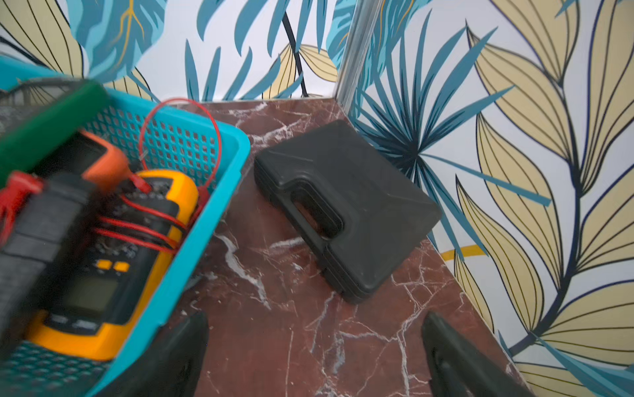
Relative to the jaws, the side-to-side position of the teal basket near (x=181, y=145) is 6.8 in left.
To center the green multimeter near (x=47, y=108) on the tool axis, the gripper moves 9.3 in left and 2.5 in up.
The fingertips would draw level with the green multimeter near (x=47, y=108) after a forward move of 5.7 in.
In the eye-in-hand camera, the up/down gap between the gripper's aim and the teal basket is 0.5 in up.
